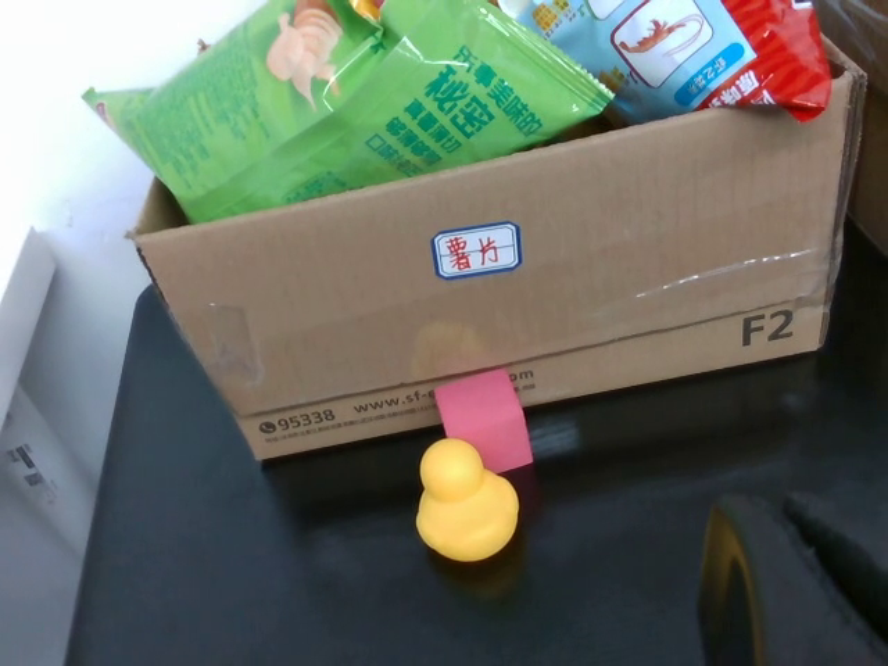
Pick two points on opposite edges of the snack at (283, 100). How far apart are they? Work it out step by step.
True span ~ 18.7 cm
Endpoints: (122, 137), (544, 42)
Span in the image = sqrt((544 - 122)**2 + (137 - 42)**2) = 433 px
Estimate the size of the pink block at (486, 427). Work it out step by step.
True span ~ 4.8 cm
Endpoints: (470, 377), (500, 471)
Span in the image = sqrt((500 - 470)**2 + (471 - 377)**2) = 99 px
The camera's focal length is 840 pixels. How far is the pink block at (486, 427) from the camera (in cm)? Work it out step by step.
Depth = focal length * true span / span in the image = 840 * 4.8 / 99 = 40.7 cm
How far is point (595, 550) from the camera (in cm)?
36.3
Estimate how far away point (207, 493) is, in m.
0.439
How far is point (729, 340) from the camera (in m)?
0.414
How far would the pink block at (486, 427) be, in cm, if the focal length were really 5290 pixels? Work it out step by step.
Depth = focal length * true span / span in the image = 5290 * 4.8 / 99 = 256.5 cm
